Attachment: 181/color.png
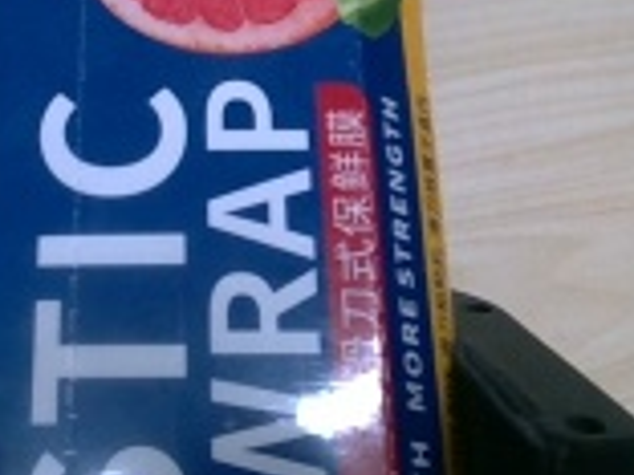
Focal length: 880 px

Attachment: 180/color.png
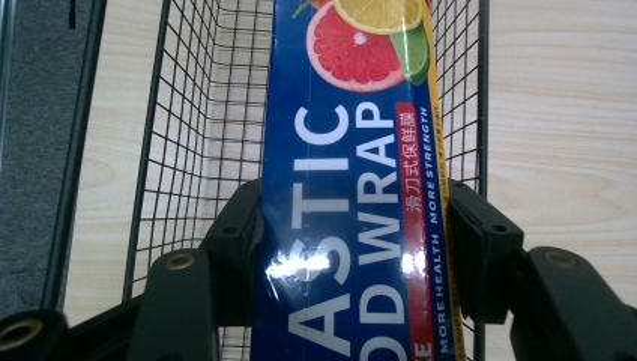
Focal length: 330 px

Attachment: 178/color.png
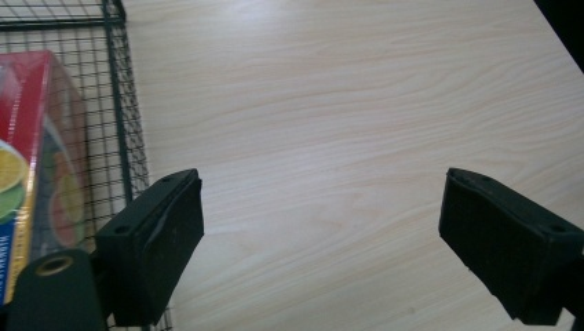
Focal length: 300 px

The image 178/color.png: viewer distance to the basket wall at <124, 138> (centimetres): 17
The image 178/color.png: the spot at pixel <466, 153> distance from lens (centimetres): 32
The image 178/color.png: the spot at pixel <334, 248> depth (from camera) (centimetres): 26
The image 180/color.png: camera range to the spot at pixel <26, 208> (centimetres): 87
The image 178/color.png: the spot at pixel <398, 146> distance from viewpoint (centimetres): 31
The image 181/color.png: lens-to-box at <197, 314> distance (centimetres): 8
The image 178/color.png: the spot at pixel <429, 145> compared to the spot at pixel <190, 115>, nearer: spot at pixel <190, 115>
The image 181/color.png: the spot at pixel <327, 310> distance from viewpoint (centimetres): 9
